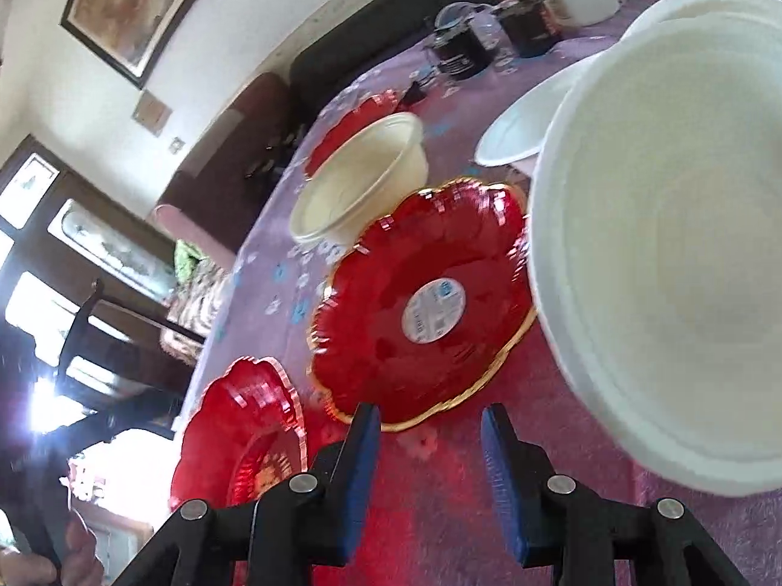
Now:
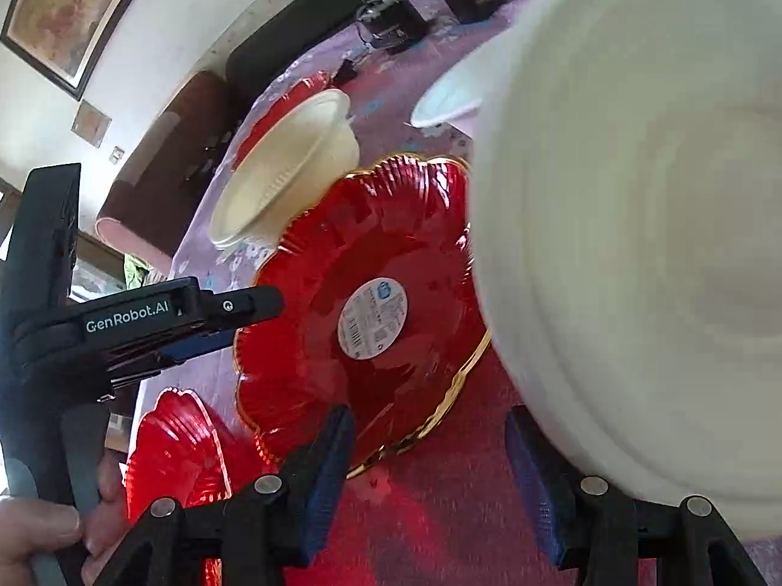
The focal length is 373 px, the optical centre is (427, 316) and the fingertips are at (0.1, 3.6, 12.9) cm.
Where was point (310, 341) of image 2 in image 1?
[379, 326]
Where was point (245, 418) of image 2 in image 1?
[317, 384]
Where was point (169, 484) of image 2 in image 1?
[229, 445]
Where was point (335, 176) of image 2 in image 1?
[407, 192]
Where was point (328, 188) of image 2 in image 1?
[400, 202]
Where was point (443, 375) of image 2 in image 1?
[487, 356]
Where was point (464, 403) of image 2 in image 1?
[502, 376]
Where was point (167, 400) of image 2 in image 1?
[240, 368]
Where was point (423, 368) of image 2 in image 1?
[472, 350]
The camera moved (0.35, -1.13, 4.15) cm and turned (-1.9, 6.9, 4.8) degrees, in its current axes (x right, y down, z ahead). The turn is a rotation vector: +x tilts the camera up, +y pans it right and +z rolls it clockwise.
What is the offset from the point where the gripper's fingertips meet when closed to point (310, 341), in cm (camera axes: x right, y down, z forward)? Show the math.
Match in image 1: (379, 326)
Lens distortion: too large to triangulate
Estimated depth ≈ 20.1 cm
Right of the camera ≈ -6.6 cm
Down from the camera ≈ 1.4 cm
Offset = (right, down, depth) − fingertips = (-6.6, 1.4, 20.1) − (0.1, 3.6, 12.9) = (-6.7, -2.2, 7.2) cm
Would closing now pinch that exact spot? no
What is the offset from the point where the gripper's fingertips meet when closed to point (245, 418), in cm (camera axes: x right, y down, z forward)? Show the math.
Match in image 1: (317, 384)
Lens distortion: too large to triangulate
Estimated depth ≈ 16.8 cm
Right of the camera ≈ -9.3 cm
Down from the camera ≈ 5.2 cm
Offset = (right, down, depth) − fingertips = (-9.3, 5.2, 16.8) − (0.1, 3.6, 12.9) = (-9.4, 1.6, 3.9) cm
Would closing now pinch that exact spot? no
